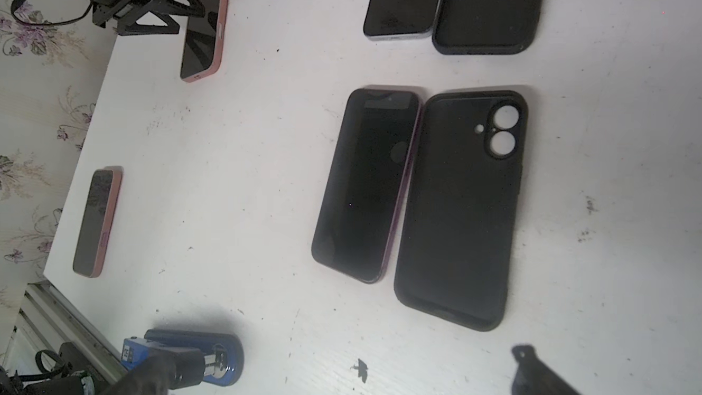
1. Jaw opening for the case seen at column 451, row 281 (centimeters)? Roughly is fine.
7 cm.
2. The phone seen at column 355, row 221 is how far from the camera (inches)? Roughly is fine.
11 in.
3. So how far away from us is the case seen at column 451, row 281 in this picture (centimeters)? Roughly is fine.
24 cm.
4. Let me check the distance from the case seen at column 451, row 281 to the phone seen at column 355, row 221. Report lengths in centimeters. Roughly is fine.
8 cm.
